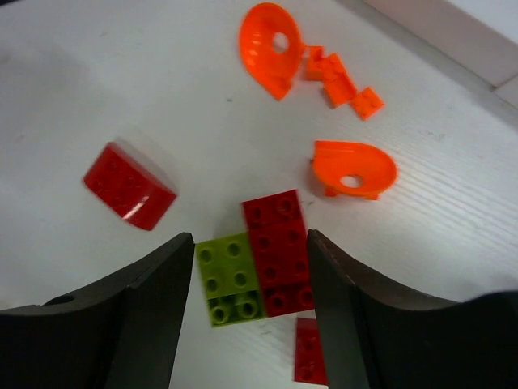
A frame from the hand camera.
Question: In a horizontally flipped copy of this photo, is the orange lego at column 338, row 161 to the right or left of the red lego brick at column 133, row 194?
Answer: Left.

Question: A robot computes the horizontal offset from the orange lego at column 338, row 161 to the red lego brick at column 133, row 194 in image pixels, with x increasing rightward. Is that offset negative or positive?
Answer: Negative.

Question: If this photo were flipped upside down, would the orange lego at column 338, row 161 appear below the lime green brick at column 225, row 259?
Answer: Yes.

